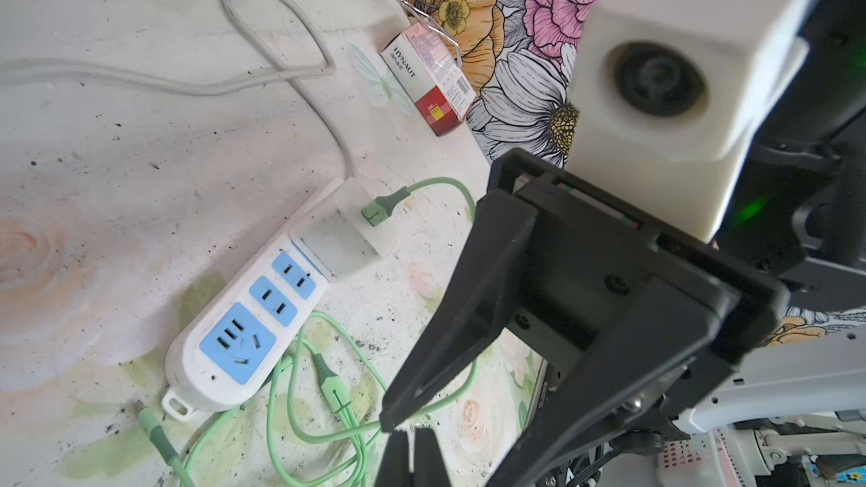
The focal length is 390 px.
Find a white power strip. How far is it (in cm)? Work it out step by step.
Location: (227, 351)
Endpoints: (237, 274), (297, 331)
Size in pixels = sqrt((297 - 237)^2 + (331 - 274)^2) = 83 px
True size ≈ 5.2 cm
Depth = focal length * true size / size in pixels = 390 * 5.2 / 83 = 24.4 cm
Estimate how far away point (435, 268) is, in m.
0.445
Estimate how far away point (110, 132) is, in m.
0.246
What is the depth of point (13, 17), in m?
0.229
